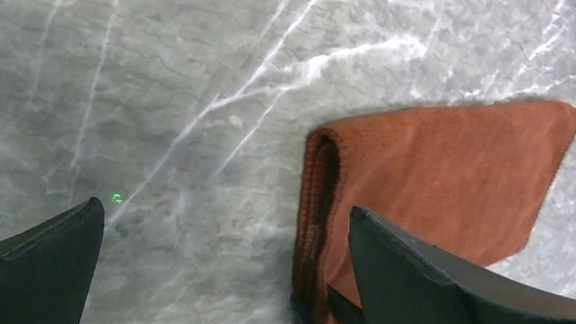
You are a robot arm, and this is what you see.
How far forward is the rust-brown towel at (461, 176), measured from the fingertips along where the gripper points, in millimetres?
124

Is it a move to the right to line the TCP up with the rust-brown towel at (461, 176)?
yes

